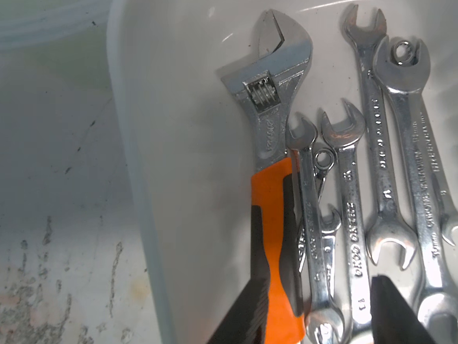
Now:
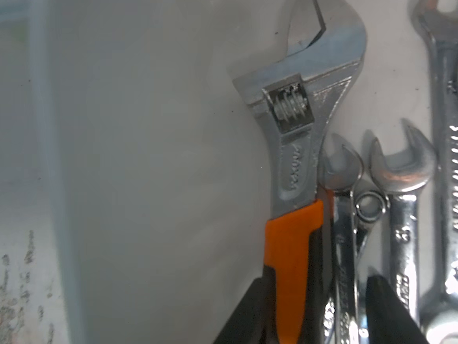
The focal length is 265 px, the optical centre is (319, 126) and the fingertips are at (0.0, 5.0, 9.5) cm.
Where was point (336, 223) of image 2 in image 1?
[301, 172]
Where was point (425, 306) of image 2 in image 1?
[367, 226]
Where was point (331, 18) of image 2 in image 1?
[287, 33]
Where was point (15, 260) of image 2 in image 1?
[33, 244]
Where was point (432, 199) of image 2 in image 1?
[365, 150]
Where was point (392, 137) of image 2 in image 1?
[335, 111]
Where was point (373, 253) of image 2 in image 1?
[330, 194]
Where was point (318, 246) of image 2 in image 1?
[289, 188]
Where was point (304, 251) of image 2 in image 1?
[280, 191]
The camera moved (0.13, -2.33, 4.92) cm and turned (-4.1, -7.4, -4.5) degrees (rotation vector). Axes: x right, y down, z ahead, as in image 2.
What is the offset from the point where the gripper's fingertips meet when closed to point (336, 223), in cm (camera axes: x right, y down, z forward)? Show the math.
In image 1: (301, 172)
Lens distortion: small
Corrected for the turn = (301, 172) rotated by (4.1, 7.4, 4.5) degrees = (332, 152)
Shift in y = 152 − 223 = -71 px
Pixels from centre = 152 − 126 = 26 px
Depth = (focal length × move down − pixels from centre × move ahead) ÷ shift = (265 × (-2.33) − 26 × 4.92) ÷ (-71) = (-617.45 − 127.92) ÷ (-71) = -745.37 ÷ (-71) = 10.5 cm
Right of the camera ≈ 0.7 cm
Down from the camera ≈ 3.6 cm
From the fingertips = (right, down, depth) − fingertips = (0.7, 3.6, 10.5) − (0.0, 5.0, 9.5) = (0.7, -1.4, 1.0) cm
Is that point where the fingertips would close? no
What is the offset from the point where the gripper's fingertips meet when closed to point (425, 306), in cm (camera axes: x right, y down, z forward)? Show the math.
In image 1: (367, 226)
Lens distortion: small
Corrected for the turn = (367, 226) rotated by (4.1, 7.4, 4.5) degrees = (394, 212)
Shift in y = 212 − 306 = -94 px
Pixels from centre = 212 − 126 = 86 px
Depth = (focal length × move down − pixels from centre × move ahead) ÷ shift = (265 × (-2.33) − 86 × 4.92) ÷ (-94) = (-617.45 − 423.12) ÷ (-94) = -1040.57 ÷ (-94) = 11.1 cm
Right of the camera ≈ 4.5 cm
Down from the camera ≈ 7.0 cm
From the fingertips = (right, down, depth) − fingertips = (4.5, 7.0, 11.1) − (0.0, 5.0, 9.5) = (4.5, 2.0, 1.6) cm
Is that point where the fingertips would close? no
